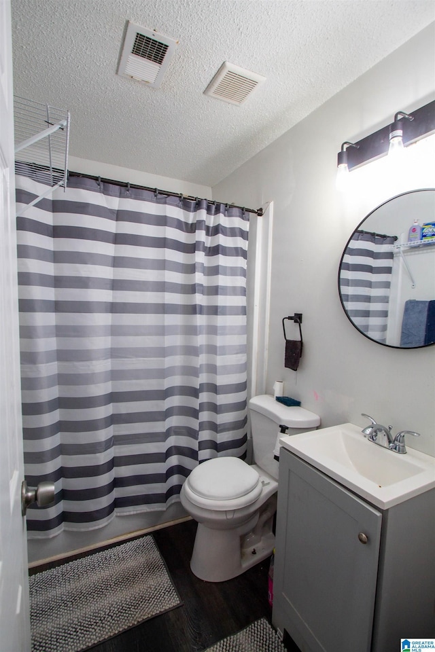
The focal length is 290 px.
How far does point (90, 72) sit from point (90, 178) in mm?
442

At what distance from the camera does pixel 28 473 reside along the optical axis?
145 cm

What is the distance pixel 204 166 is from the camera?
2211 mm

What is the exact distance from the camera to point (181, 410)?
1.87m

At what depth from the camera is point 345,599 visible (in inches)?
35.8

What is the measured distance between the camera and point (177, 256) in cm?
178

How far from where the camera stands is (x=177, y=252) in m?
1.78

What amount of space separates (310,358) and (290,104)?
1354mm

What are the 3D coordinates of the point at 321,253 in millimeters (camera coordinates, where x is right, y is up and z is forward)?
(553, 386, 1539)

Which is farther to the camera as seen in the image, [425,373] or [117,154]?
[117,154]

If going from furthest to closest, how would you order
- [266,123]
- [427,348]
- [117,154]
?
1. [117,154]
2. [266,123]
3. [427,348]

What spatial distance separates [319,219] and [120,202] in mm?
1095

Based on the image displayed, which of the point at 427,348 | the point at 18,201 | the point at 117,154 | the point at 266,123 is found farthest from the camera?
the point at 117,154

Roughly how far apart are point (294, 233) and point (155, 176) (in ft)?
4.45

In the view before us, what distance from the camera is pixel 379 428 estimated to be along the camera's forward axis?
1142 mm

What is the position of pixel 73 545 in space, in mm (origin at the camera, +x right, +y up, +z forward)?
(-815, -1241, 1628)

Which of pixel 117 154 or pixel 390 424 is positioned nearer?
pixel 390 424

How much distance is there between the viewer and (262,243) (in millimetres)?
1989

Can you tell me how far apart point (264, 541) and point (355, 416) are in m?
0.95

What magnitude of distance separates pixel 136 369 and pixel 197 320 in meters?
0.47

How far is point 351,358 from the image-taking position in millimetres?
1370

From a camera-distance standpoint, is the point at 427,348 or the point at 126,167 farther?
the point at 126,167

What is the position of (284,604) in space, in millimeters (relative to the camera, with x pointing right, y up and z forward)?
(274, -1139, 1180)
